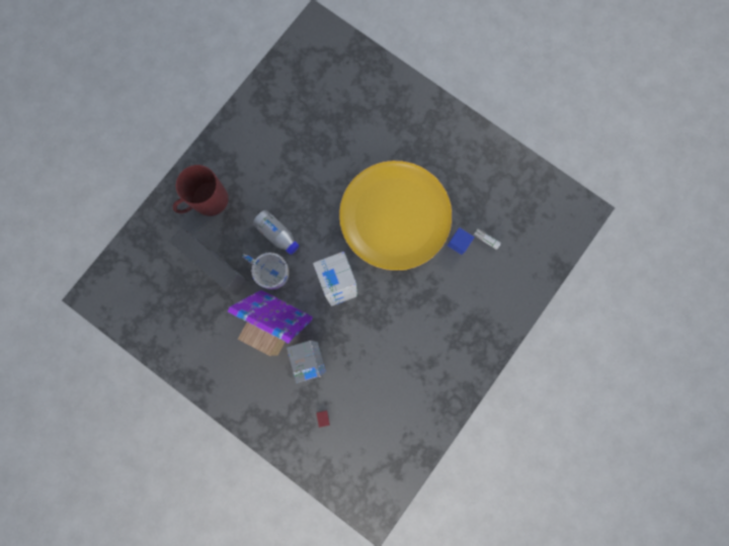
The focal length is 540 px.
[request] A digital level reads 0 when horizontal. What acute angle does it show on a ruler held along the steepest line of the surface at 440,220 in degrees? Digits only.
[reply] 21
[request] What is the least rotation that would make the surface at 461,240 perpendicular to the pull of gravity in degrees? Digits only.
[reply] 1
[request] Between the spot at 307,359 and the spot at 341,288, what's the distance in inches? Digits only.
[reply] 6
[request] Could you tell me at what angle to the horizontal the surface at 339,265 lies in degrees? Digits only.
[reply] 0
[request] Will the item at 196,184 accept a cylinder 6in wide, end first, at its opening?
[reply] no
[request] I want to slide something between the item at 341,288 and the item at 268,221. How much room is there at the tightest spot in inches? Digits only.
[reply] 4
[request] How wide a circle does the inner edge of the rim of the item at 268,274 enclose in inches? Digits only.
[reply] 3
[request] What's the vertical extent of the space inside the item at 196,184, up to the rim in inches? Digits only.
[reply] 4
